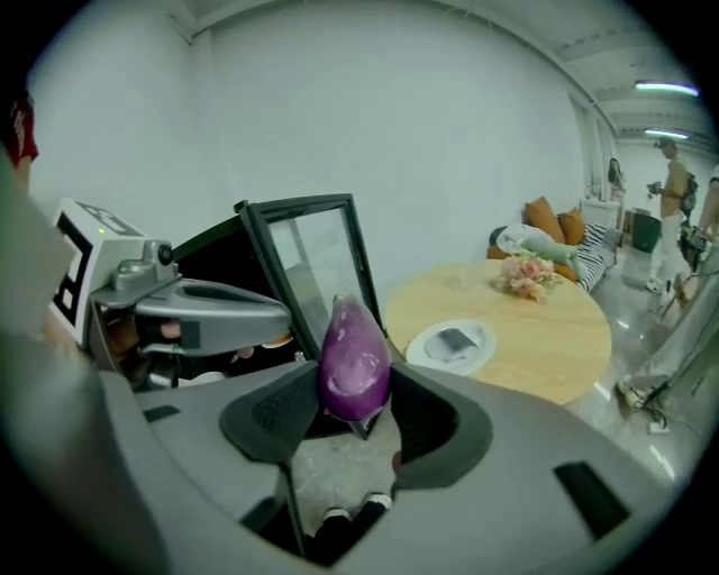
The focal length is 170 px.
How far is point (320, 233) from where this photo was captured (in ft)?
1.603

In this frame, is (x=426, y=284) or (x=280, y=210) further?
(x=426, y=284)

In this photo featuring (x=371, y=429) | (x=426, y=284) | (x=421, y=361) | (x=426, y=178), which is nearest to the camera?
(x=421, y=361)

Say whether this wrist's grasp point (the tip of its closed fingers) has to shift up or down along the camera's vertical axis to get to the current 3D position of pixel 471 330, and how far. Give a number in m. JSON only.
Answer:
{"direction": "down", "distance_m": 0.043}

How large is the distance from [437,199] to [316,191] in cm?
72.9

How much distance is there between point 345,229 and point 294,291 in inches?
11.57

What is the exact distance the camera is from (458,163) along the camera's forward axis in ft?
2.845

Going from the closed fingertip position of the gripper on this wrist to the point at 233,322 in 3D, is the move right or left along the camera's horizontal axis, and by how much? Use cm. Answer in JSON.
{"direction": "left", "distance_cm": 7.3}

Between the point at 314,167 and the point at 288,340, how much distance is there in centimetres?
84.5

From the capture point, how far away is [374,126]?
0.738m

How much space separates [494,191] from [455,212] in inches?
16.18

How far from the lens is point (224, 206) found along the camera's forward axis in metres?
0.766

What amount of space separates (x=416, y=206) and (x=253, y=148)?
3.228ft

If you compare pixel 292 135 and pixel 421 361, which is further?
pixel 292 135

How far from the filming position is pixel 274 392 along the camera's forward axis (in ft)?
0.209

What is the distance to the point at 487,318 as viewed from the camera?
0.320 m

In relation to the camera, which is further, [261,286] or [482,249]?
[482,249]

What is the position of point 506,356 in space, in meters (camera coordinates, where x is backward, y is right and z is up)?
(-0.225, 0.254, -0.129)

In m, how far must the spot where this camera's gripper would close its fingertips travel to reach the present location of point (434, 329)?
0.266

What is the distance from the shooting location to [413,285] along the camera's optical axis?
0.538 m

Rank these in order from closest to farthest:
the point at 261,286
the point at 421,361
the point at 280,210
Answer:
the point at 421,361 → the point at 280,210 → the point at 261,286

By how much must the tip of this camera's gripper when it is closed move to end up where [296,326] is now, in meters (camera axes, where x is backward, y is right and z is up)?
(-0.266, -0.138, -0.049)

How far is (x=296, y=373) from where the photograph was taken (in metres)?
0.086

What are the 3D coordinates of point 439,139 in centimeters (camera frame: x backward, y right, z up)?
(-79.9, 49.2, 86.8)

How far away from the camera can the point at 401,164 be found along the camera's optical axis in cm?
84.3

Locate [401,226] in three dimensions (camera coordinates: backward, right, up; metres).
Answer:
(-0.986, 0.258, 0.338)

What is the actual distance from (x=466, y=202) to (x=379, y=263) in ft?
2.418
